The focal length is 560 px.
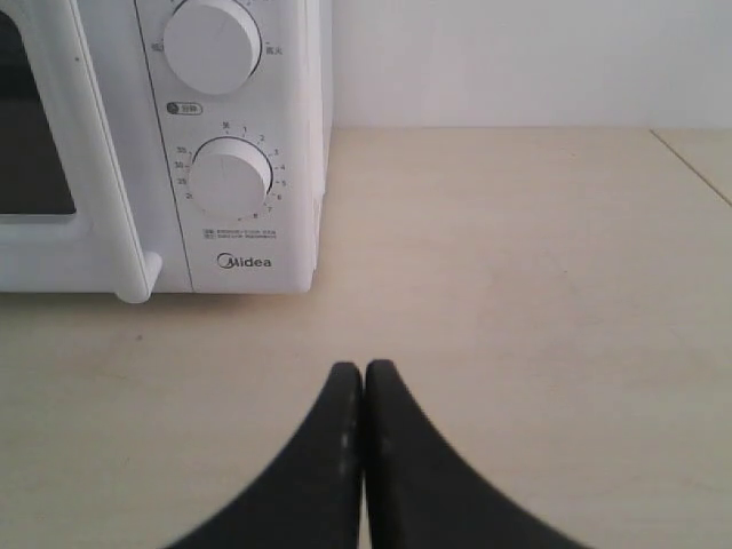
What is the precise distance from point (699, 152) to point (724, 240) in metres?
0.18

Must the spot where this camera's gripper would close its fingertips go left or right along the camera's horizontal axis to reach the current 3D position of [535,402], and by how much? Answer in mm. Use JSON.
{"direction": "right", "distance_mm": 100}

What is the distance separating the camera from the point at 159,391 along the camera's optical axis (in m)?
0.33

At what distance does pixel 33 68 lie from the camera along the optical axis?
10.38 inches

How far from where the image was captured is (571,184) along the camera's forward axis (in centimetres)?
54.9

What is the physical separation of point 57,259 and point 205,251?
8.6 centimetres

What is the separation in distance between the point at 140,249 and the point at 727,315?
0.39 m

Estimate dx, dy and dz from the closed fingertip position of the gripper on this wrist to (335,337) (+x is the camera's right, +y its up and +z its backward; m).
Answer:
(-0.018, -0.026, -0.249)

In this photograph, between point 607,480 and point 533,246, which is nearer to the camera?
point 607,480

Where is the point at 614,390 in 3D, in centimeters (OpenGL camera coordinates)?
(14.8, -8.3, -33.5)

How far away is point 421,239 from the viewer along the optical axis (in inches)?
18.43

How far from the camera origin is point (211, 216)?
1.123ft

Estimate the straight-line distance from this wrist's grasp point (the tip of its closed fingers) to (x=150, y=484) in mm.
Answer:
211

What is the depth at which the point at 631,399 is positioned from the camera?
12.97 inches

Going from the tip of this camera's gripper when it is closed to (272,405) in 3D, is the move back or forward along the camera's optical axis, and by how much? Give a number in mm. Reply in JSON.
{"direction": "forward", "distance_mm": 203}

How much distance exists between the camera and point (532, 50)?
60.9 cm

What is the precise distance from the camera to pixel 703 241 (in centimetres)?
46.7

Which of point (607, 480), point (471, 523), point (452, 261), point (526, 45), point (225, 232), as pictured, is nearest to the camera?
point (471, 523)

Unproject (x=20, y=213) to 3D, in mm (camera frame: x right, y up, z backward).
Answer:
(-207, 22, -342)

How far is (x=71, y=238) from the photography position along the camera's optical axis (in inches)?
13.15

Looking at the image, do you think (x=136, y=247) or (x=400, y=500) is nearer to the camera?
(x=400, y=500)

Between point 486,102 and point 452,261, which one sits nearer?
point 452,261

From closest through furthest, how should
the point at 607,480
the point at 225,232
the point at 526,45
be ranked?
the point at 607,480, the point at 225,232, the point at 526,45

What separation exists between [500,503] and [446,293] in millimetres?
342

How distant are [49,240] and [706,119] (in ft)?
2.21

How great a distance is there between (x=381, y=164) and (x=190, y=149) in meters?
0.29

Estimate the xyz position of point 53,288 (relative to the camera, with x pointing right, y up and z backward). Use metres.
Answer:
(-0.197, -0.024, -0.360)
